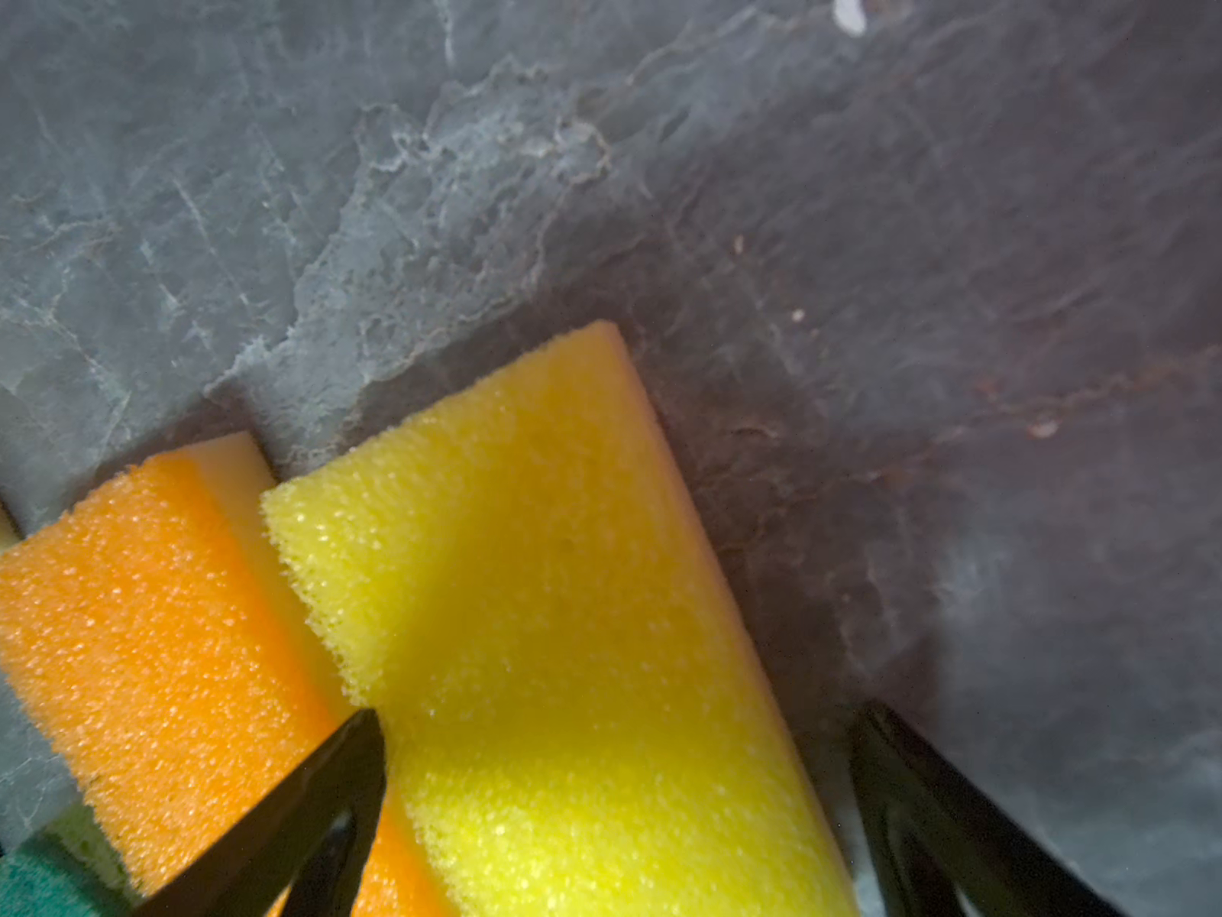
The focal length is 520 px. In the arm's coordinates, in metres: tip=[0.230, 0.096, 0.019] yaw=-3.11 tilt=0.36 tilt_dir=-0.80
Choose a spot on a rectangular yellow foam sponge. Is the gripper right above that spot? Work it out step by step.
Rectangular yellow foam sponge: pixel (496, 552)
Where the gripper would land: (606, 740)
Error right in the image ≈ -0.016 m
Error up in the image ≈ 0.037 m
Image right, in the arm's axes = (cos(yaw), sin(yaw)) = (cos(-3.11), sin(-3.11)) = (-1.000, -0.032)
Image up, in the arm's axes = (-sin(yaw), cos(yaw)) = (0.032, -1.000)
Move = error right * image right + error up * image up = -0.016 * (-1.000, -0.032) + 0.037 * (0.032, -1.000) = (0.017, -0.036) m
Target = tip + move = (0.230, 0.096) + (0.017, -0.036) = (0.247, 0.060) m
Distance to move = sqrt(0.017^2 + (-0.036)^2) = 0.040 m
Lined up (within 0.02 m)? 0.040 >= 0.02, so no
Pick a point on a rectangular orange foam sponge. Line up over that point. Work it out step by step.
Rectangular orange foam sponge: pixel (165, 663)
Where the gripper would land: (606, 740)
Error right in the image ≈ -0.089 m
Error up in the image ≈ 0.008 m
Image right, in the arm's axes = (cos(yaw), sin(yaw)) = (cos(-3.11), sin(-3.11)) = (-1.000, -0.032)
Image up, in the arm's axes = (-sin(yaw), cos(yaw)) = (0.032, -1.000)
Move = error right * image right + error up * image up = -0.089 * (-1.000, -0.032) + 0.008 * (0.032, -1.000) = (0.089, -0.005) m
Target = tip + move = (0.230, 0.096) + (0.089, -0.005) = (0.319, 0.091) m
Distance to move = sqrt(0.089^2 + (-0.005)^2) = 0.089 m
Lined up already (within 0.02 m)? 0.089 >= 0.02, so no
